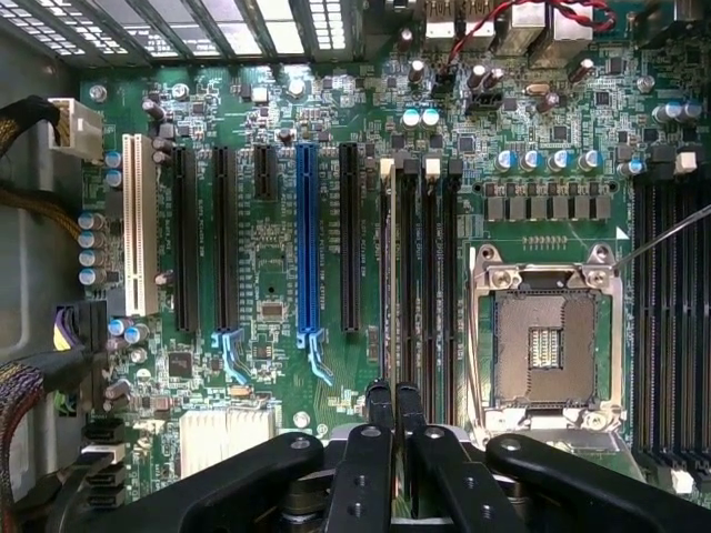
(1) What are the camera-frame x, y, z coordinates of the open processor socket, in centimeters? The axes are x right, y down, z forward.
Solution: (9.4, 3.6, 21.4)
